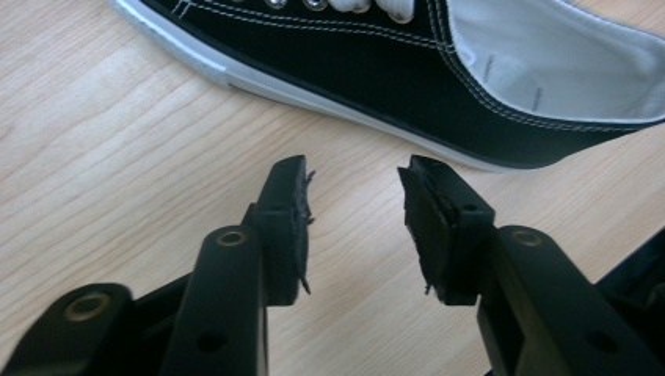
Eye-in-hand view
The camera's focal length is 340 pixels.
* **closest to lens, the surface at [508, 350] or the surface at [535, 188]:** The surface at [508, 350].
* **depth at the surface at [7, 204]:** 0.166m.
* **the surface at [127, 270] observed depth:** 0.172m.
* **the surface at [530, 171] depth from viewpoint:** 0.185m.
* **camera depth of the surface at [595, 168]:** 0.187m.
